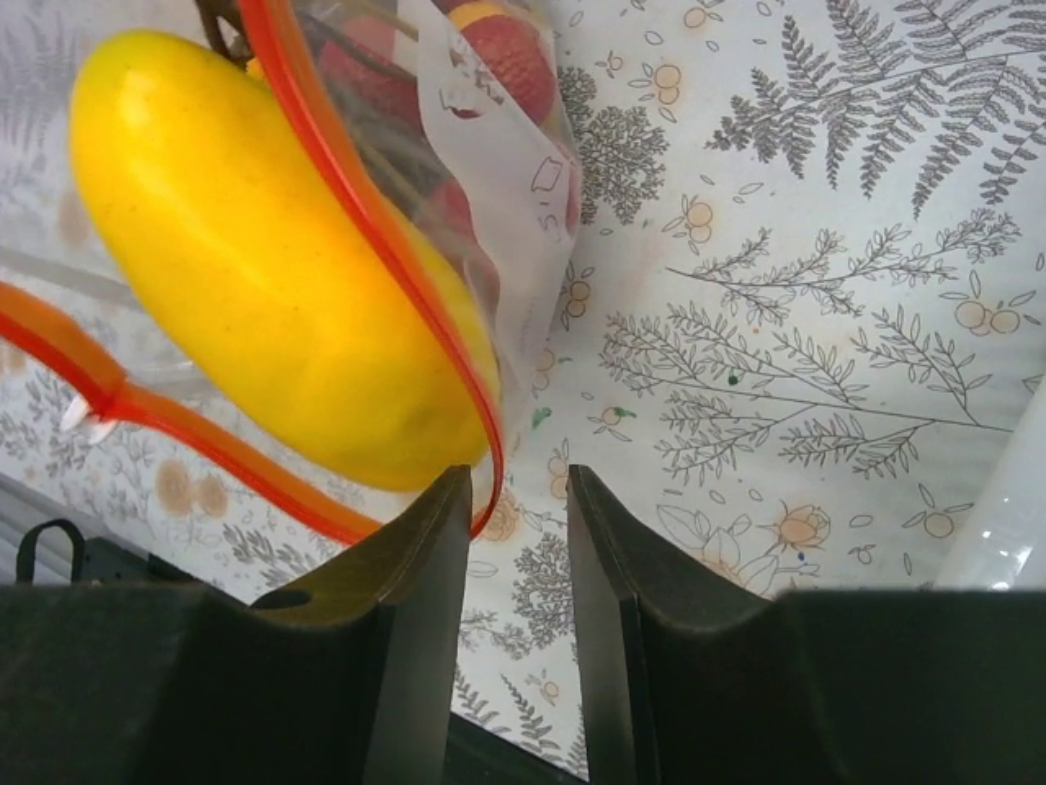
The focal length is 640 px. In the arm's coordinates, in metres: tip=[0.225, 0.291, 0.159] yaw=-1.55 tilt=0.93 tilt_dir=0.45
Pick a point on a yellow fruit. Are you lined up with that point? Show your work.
Yellow fruit: pixel (216, 216)
Spot straight below the gripper: (683, 428)
Gap right in the picture ≈ -0.041 m
Gap up in the picture ≈ 0.056 m
Picture right, in the arm's axes = (cos(yaw), sin(yaw)) = (cos(-1.55), sin(-1.55)) = (0.021, -1.000)
Picture up, in the arm's axes = (-sin(yaw), cos(yaw)) = (1.000, 0.021)
Move = gap right × picture right + gap up × picture up = -0.041 × (0.021, -1.000) + 0.056 × (1.000, 0.021) = (0.055, 0.042) m
Target = tip + move = (0.225, 0.291) + (0.055, 0.042) = (0.280, 0.333) m
Distance to move = √(0.055² + 0.042²) = 0.069 m
Lined up (within 0.02 m)? 0.069 ≥ 0.02, so no
